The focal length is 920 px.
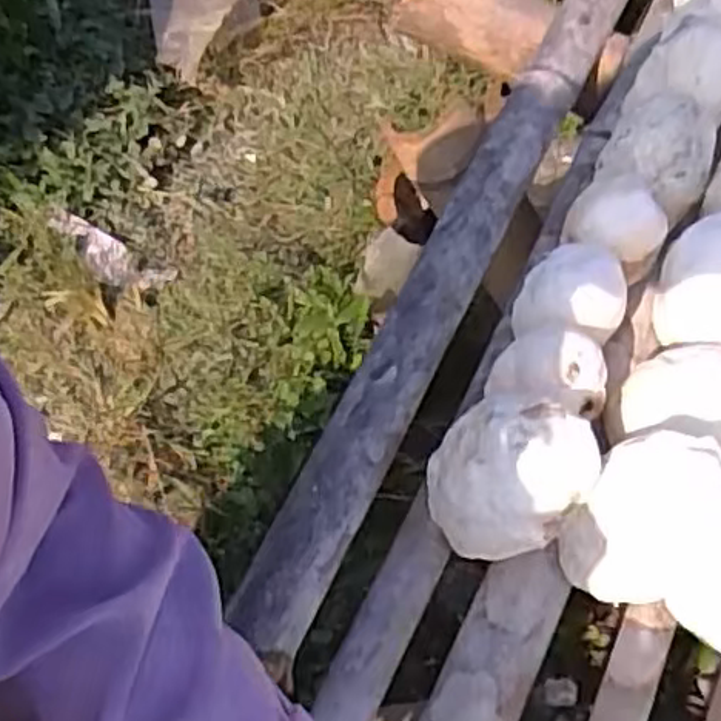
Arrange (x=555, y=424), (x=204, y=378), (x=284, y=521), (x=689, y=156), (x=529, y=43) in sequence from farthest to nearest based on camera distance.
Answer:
(x=204, y=378) > (x=529, y=43) > (x=689, y=156) > (x=284, y=521) > (x=555, y=424)

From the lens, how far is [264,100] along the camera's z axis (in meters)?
1.541

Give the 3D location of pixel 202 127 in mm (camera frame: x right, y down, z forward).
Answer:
(-261, -382, 1500)

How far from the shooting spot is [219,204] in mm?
1461

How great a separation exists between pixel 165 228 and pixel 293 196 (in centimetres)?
21.0

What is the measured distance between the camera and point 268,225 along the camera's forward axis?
1458 mm

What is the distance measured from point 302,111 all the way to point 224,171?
17.4cm

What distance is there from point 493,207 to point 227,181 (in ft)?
2.925

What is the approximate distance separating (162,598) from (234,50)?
1.341 m

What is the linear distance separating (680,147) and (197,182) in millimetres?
967

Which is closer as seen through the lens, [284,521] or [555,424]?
[555,424]

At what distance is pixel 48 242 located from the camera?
1.366 metres

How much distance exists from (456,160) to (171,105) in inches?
31.68

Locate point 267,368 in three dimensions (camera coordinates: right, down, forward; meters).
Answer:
(-0.137, 0.012, 1.326)

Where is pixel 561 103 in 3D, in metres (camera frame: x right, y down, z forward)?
(0.150, -0.194, 0.716)

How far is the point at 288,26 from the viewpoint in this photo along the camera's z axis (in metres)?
1.575

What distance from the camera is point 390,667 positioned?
0.526m

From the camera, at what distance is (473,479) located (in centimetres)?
50.8

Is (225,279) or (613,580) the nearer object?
(613,580)

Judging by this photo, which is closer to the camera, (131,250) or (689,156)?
(689,156)

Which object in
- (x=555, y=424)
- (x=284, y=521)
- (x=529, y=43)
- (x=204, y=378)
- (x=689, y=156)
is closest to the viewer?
(x=555, y=424)

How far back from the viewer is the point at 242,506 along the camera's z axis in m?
1.217

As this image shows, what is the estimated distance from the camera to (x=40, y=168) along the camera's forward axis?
4.521 feet
